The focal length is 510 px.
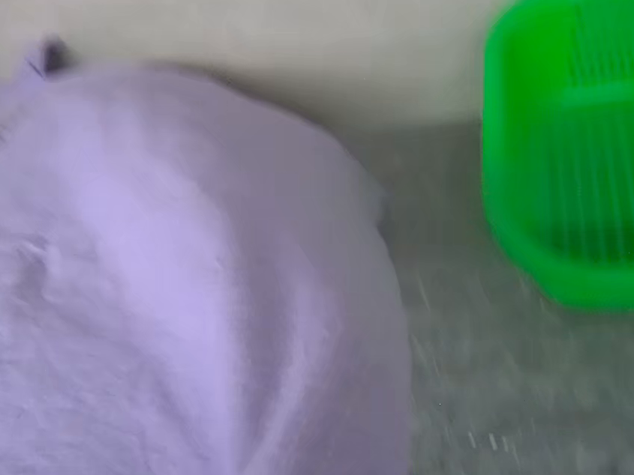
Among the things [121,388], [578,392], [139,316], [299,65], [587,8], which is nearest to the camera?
[121,388]

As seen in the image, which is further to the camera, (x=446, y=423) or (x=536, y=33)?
(x=536, y=33)

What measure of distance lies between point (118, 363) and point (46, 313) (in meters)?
0.04

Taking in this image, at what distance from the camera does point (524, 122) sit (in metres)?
0.46

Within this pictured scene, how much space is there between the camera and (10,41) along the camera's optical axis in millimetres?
556

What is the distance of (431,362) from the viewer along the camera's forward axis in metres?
0.40

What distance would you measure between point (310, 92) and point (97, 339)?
16.99 inches

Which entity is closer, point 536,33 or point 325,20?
point 536,33

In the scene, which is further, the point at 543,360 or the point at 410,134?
the point at 410,134

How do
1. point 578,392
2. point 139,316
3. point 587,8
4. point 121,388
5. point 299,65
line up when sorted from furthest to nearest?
point 299,65 > point 587,8 > point 578,392 > point 139,316 > point 121,388

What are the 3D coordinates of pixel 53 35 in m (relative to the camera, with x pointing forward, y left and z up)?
(0.542, 0.293, 0.208)

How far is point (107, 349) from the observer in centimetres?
16.1

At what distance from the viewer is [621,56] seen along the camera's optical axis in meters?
0.45

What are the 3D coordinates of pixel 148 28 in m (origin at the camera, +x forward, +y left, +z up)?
(0.517, 0.177, 0.201)

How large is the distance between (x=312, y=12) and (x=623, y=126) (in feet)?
0.94

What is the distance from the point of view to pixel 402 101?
53.5cm

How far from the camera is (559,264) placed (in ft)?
1.03

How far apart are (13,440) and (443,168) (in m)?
0.43

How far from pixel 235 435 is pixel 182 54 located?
1.660 feet

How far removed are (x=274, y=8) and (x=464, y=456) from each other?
0.39m

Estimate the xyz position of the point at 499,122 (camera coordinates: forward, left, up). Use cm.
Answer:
(38.1, -12.8, 7.6)

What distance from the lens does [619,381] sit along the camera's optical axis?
35.9cm

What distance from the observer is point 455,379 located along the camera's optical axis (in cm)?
38.6
